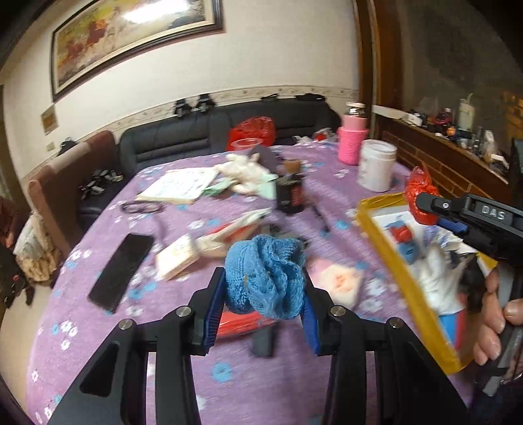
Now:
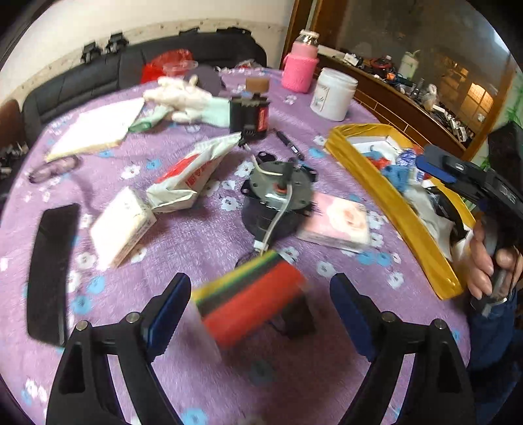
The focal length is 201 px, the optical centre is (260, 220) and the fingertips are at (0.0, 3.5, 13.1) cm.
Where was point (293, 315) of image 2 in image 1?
[261, 337]
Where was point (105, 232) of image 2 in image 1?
[166, 257]
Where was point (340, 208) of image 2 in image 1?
[334, 272]
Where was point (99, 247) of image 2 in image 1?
[160, 266]
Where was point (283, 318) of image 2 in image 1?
[252, 336]
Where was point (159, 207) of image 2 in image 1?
[205, 251]
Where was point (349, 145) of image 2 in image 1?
[368, 217]
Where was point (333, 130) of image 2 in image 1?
[361, 203]
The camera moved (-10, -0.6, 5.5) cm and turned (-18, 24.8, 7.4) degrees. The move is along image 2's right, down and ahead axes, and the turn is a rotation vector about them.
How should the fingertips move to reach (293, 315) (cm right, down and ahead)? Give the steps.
In image 1: (261, 337)
Lens distortion: large, but it has little effect on this depth
With the camera's turn undone = (261, 337) rotated by (18, -24.8, -7.4) degrees = (185, 273)
Parallax in x = 185 − 293 = -108 px
Pixels from centre = 185 − 260 = -75 px
Depth = (focal length × move right − pixels from centre × move ahead) / parallax = (201 × (-10) − (-75) × 5.5) / (-108) = (-2010 − (-412.5)) / (-108) = -1597.5 / (-108) = 14.8 cm
Right of the camera ≈ 2.6 cm
Down from the camera ≈ 7.7 cm
Offset = (right, down, depth) − fingertips = (2.6, 7.7, 14.8) − (0.0, 3.5, 13.1) = (2.6, 4.2, 1.7) cm
Would closing now pinch that exact spot? no
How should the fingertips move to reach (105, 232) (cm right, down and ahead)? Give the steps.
In image 1: (166, 257)
Lens distortion: too large to triangulate
Depth by eye ≈ 14.4 cm
Right of the camera ≈ -14.2 cm
Down from the camera ≈ 1.1 cm
Offset = (right, down, depth) − fingertips = (-14.2, 1.1, 14.4) − (0.0, 3.5, 13.1) = (-14.2, -2.4, 1.3) cm
Would closing now pinch that exact spot? no
